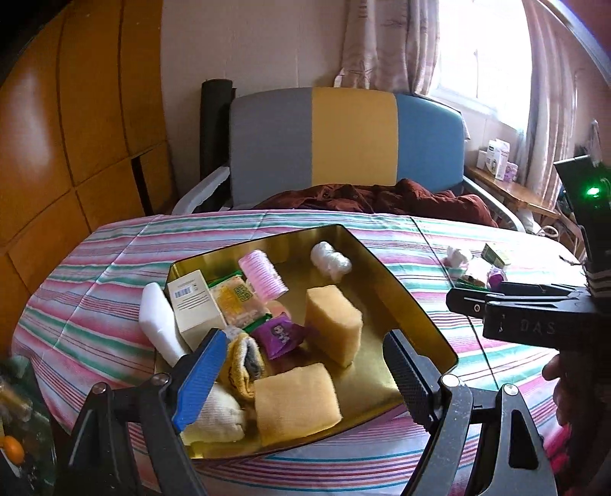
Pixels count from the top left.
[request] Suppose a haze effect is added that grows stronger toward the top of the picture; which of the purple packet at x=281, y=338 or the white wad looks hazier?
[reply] the white wad
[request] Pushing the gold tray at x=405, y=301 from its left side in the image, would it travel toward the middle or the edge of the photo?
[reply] the edge
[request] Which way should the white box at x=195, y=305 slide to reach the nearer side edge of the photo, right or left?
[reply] left
